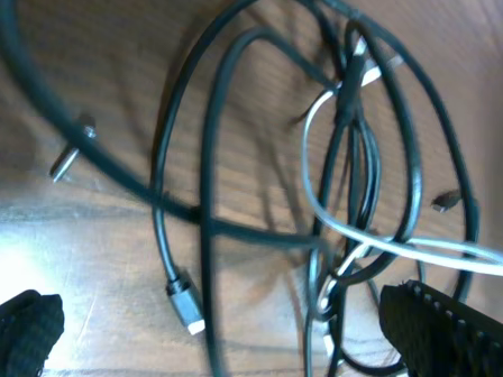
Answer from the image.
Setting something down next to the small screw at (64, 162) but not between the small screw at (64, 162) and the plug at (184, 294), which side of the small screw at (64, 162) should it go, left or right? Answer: Left
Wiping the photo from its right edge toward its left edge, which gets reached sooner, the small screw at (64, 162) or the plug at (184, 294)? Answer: The plug
